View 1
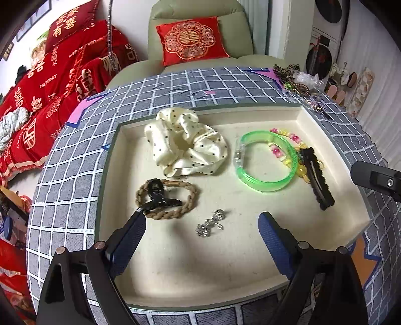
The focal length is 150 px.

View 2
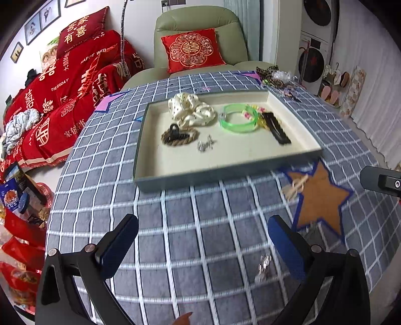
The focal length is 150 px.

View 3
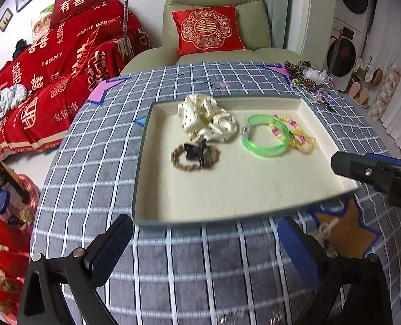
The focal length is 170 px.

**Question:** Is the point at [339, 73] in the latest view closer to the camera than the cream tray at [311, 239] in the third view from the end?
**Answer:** No.

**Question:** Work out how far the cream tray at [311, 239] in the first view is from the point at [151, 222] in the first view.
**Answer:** 168 mm.

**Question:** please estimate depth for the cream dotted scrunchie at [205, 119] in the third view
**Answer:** 252 mm.

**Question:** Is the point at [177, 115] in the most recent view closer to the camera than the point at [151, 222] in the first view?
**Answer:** No.

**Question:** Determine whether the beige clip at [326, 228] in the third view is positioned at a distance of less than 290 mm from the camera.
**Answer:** Yes.

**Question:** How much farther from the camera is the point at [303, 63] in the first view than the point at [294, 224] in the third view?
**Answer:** 768 mm.

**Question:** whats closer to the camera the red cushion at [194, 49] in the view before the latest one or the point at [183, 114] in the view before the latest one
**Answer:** The point at [183, 114] in the view before the latest one.

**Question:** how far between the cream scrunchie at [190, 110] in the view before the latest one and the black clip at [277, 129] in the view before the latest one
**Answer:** 170 mm.

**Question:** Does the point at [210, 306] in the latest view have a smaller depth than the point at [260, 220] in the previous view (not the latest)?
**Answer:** Yes.

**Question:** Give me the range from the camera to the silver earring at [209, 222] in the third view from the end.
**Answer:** 140 mm.

